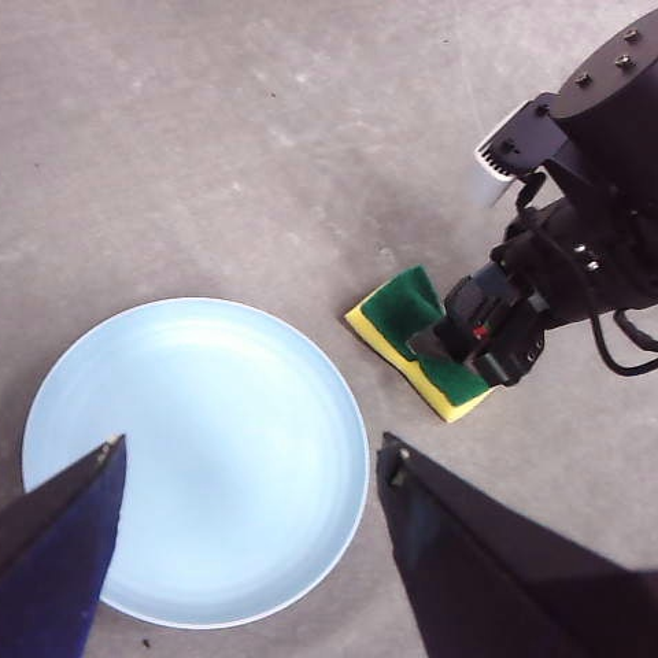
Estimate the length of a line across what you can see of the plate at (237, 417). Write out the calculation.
Physical span ≈ 20.3 cm
Opposite edges: (107, 320), (297, 598)
Apparent span = sqrt((297 - 107)^2 + (598 - 320)^2) = 337 px
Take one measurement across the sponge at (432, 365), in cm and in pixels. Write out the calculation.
Physical span ≈ 10.4 cm
Opposite edges: (380, 287), (465, 415)
Apparent span = sqrt((465 - 380)^2 + (415 - 287)^2) = 154 px
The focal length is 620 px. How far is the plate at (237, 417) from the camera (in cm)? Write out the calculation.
Distance = focal length * physical span / apparent span = 620 * 20.3 / 337 = 37.3 cm
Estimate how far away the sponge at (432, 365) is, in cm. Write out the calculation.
Distance = focal length * physical span / apparent span = 620 * 10.4 / 154 = 41.9 cm
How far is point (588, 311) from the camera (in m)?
0.336
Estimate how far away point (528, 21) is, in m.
0.740
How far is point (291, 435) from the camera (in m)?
0.406
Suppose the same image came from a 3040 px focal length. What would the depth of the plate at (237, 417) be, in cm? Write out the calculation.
Distance = focal length * physical span / apparent span = 3040 * 20.3 / 337 = 183.1 cm
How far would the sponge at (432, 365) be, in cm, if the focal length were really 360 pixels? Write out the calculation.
Distance = focal length * physical span / apparent span = 360 * 10.4 / 154 = 24.3 cm
